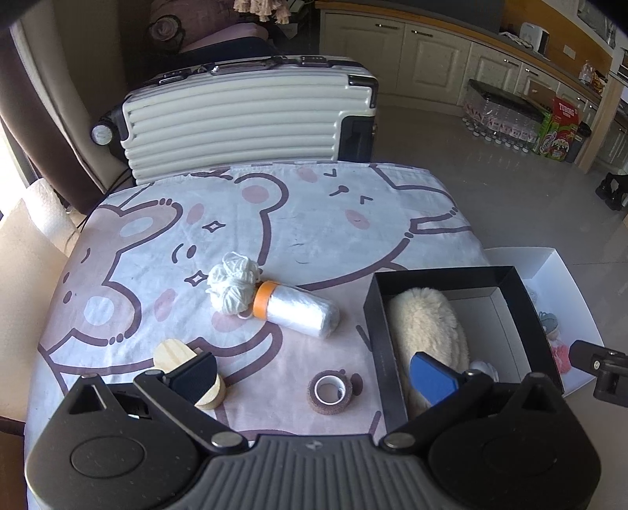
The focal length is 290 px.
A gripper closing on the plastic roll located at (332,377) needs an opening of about 4.2 centimetres.
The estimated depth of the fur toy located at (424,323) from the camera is 26.0 centimetres.
